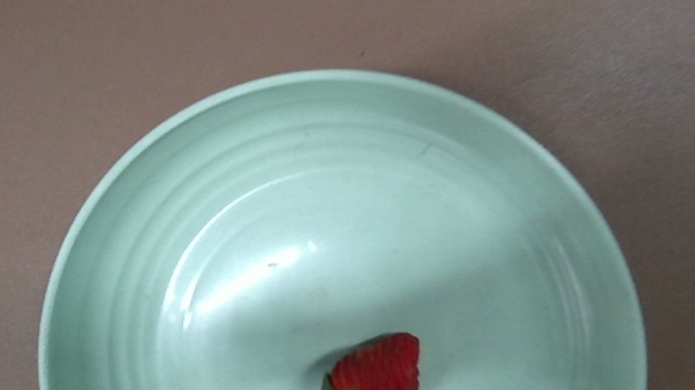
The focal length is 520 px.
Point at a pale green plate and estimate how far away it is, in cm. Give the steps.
Pixel: (323, 178)
Edge pixels: (43, 312), (640, 312)
Apparent size = 640 - 43 = 597 px
True size ≈ 19.3 cm
Distance from the camera = focal length · true size / apparent size = 520 · 19.3 / 597 = 16.8 cm
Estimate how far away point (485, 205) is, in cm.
17.9
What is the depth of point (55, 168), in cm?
19.4
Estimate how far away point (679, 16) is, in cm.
18.0
